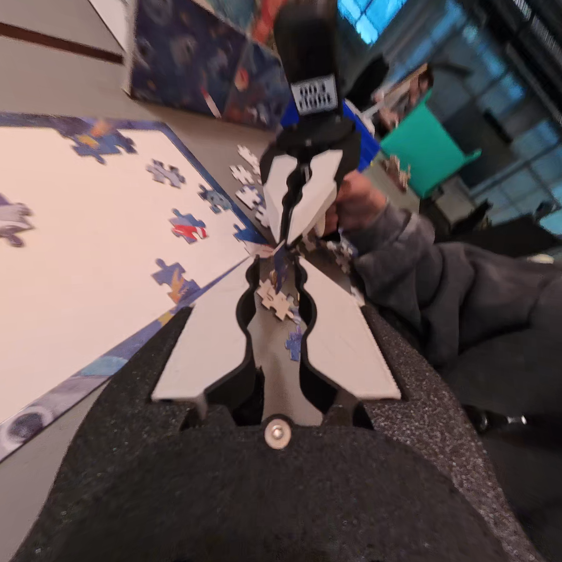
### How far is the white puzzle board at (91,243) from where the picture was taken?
approx. 17.8 centimeters

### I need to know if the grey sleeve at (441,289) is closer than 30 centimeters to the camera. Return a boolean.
false

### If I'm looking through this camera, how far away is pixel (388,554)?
approx. 3.7 centimeters

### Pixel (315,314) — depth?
approx. 9.2 centimeters

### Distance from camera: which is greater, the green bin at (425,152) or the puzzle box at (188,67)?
the green bin

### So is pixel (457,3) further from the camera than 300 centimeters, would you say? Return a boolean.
true

